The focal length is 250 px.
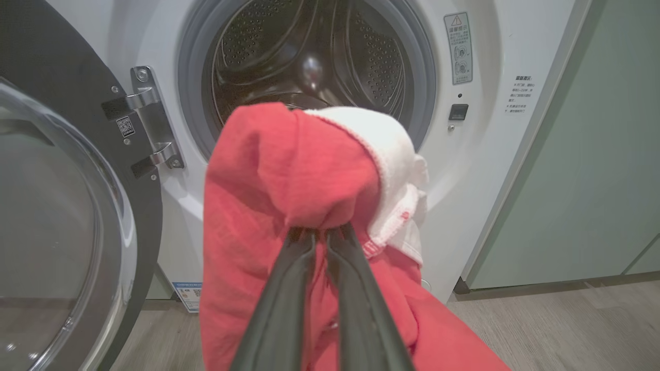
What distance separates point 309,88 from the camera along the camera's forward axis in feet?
1.067

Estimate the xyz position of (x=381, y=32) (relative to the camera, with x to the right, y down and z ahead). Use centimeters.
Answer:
(6.1, -16.7, 28.5)

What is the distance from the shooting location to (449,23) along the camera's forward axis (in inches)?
10.82

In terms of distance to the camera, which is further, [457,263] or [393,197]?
[457,263]

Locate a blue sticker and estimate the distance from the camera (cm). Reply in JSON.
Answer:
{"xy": [188, 296], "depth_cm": 54.2}

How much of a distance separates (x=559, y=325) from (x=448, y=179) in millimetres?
524

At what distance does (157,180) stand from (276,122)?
0.327 metres

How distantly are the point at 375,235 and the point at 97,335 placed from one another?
0.842ft

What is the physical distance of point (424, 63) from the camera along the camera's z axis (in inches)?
11.70

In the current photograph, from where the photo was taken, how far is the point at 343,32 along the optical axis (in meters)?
0.286

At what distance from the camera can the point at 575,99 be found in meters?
0.319

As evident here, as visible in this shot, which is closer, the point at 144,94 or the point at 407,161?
the point at 407,161

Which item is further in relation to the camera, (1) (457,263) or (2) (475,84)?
(1) (457,263)

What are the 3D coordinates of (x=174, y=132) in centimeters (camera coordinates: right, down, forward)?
(-20.7, -6.2, 33.6)

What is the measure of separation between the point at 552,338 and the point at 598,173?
0.400 m

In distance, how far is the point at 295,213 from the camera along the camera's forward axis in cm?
7.6

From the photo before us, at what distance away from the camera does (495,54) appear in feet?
0.925

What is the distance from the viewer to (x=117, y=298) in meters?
0.210
